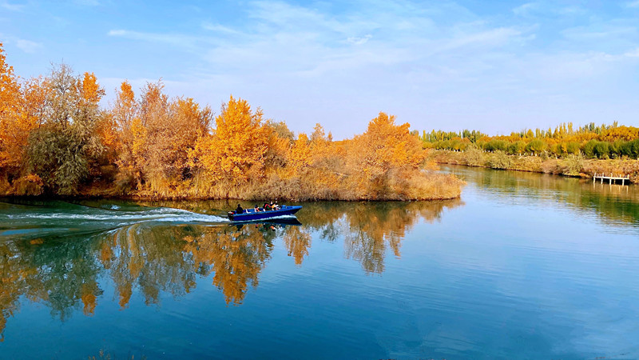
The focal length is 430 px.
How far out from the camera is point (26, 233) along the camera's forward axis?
23141 millimetres

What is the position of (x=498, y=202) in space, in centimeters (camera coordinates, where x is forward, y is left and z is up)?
(4344, -1827, -224)

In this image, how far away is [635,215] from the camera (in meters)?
37.1

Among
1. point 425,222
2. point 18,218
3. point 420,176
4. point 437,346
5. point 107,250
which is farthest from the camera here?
point 420,176

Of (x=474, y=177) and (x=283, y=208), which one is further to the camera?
(x=474, y=177)

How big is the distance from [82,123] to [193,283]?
27195 millimetres

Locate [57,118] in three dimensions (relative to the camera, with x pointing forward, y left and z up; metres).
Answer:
(37.28, 22.88, 5.41)

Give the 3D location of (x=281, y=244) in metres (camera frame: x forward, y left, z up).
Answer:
(24.05, 2.14, -3.63)

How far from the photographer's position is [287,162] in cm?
4347

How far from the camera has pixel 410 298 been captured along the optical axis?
15.7 metres

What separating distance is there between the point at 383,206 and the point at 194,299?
26.9 m

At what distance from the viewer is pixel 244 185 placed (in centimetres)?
4072

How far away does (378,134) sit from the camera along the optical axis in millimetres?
43781

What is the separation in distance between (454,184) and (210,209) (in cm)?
2763

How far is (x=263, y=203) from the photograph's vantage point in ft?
127

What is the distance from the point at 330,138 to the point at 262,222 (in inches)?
1318

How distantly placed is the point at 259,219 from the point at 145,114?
1900cm

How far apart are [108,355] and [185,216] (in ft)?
62.7

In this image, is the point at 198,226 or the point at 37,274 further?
the point at 198,226

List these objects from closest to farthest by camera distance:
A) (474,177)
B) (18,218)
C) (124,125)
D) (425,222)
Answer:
1. (18,218)
2. (425,222)
3. (124,125)
4. (474,177)

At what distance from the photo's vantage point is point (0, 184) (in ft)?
117

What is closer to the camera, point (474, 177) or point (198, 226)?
point (198, 226)

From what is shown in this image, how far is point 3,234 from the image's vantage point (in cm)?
2252
